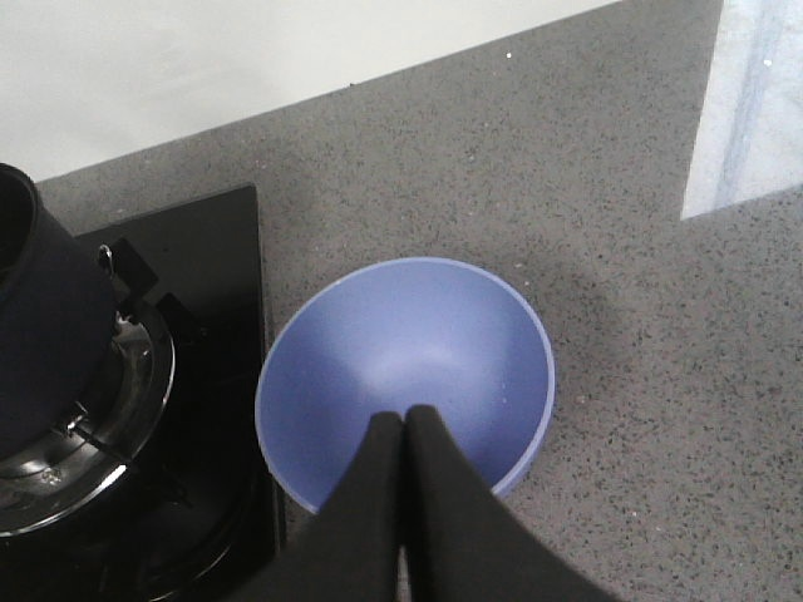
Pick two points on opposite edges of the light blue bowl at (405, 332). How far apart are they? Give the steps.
True size ≈ 14.9 cm
Opposite edges: (256, 394), (553, 368)
Size in the image = √((553 − 256)² + (394 − 368)²) = 298 px
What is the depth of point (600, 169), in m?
0.462
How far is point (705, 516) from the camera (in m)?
0.305
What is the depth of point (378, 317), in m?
0.369
